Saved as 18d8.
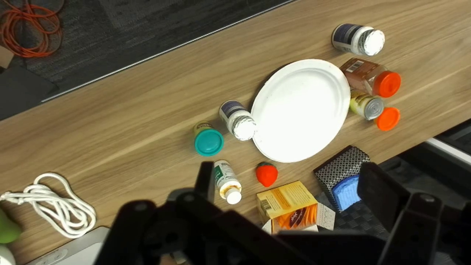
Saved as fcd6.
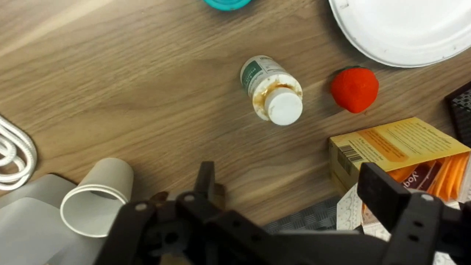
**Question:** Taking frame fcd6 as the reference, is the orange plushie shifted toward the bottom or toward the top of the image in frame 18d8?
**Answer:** Toward the bottom.

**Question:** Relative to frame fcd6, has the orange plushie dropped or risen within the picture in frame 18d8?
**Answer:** Dropped.

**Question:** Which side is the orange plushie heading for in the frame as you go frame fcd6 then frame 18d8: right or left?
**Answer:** Left.

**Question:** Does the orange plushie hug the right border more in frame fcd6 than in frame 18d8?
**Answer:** Yes.

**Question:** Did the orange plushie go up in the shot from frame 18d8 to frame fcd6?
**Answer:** Yes.

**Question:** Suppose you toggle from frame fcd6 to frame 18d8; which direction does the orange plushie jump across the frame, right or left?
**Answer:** Left.

